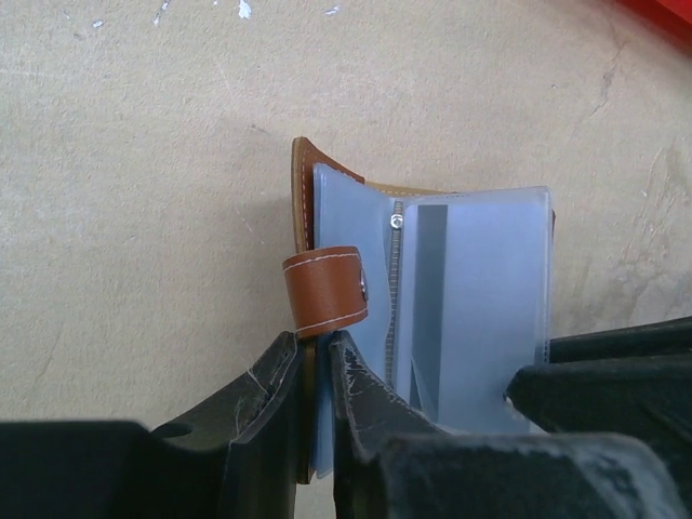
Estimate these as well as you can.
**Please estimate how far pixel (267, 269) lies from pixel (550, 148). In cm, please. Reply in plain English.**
The 3D distance between pixel (267, 269) and pixel (550, 148) comes to 15.3 centimeters.

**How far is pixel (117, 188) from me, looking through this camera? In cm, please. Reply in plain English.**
As far as I can tell, pixel (117, 188) is 16.5 centimeters from the camera.

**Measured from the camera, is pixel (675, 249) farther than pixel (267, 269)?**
Yes

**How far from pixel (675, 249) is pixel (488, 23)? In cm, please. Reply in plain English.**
Measured in 3D, the distance from pixel (488, 23) to pixel (675, 249) is 16.4 centimeters.

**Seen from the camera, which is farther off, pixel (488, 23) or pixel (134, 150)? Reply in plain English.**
Of pixel (488, 23) and pixel (134, 150), the camera is farther from pixel (488, 23).

